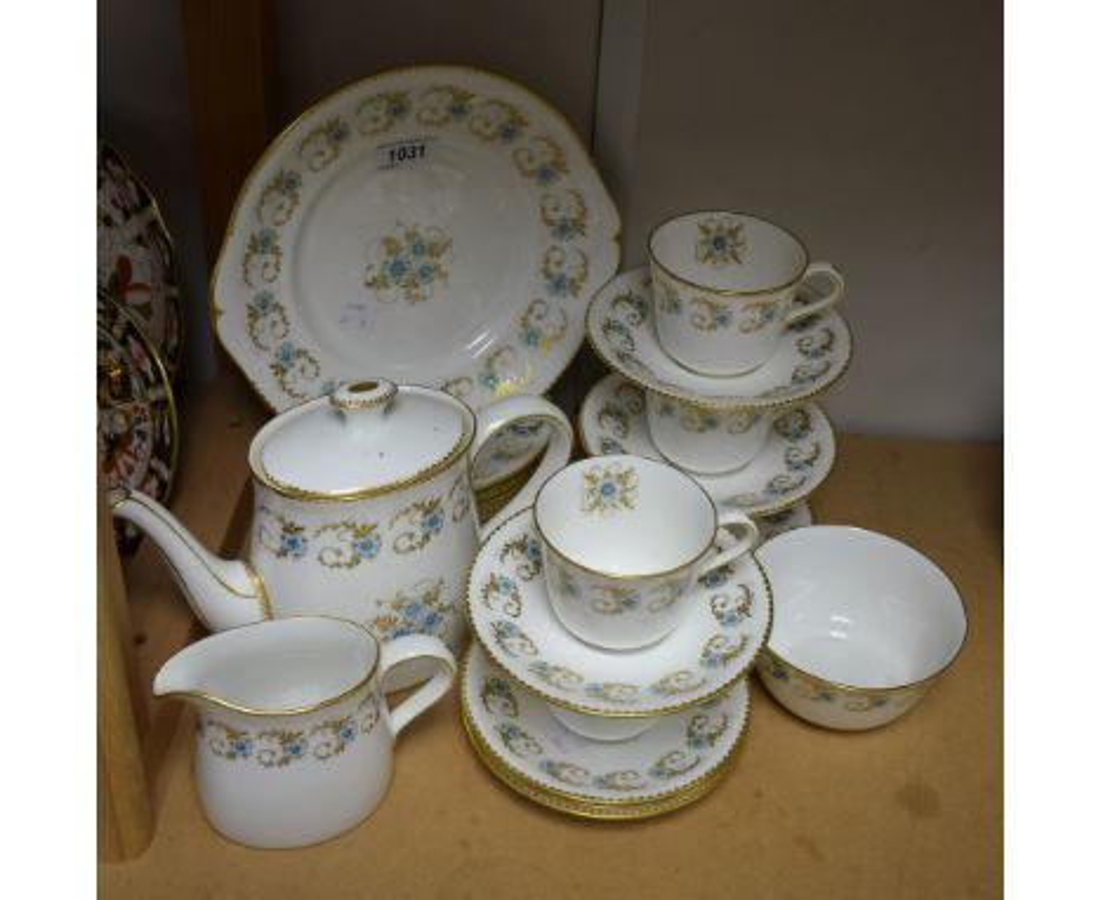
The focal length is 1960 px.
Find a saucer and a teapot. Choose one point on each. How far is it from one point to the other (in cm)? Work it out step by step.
Saucer: at (613, 672), depth ≈ 91.6 cm
Teapot: at (354, 512), depth ≈ 90.8 cm
Difference across the image ≈ 14.2 cm
Depth difference = 91.6 − 90.8 = 0.8 cm
Distance = √(difference across the image² + depth difference²) = √(14.2² + 0.8²) = 14.2 cm
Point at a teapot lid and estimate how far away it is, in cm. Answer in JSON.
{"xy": [361, 441], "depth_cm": 94.4}
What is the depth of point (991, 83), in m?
1.032
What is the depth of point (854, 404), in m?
1.169
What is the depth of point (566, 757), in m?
0.938
